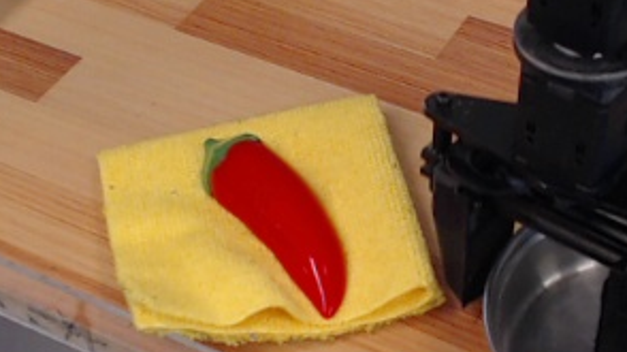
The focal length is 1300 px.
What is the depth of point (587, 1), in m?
0.33
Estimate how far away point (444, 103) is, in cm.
39.9
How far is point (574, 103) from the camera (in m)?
0.35
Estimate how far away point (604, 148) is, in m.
0.36
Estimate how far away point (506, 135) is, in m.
0.39
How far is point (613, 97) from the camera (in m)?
0.35
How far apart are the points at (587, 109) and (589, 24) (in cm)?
2.6
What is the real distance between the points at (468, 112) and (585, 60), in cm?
6.4
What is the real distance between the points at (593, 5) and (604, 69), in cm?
1.7
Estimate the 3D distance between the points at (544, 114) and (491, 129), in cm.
3.2
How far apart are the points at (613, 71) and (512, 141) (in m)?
0.05
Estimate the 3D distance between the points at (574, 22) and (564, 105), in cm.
2.7
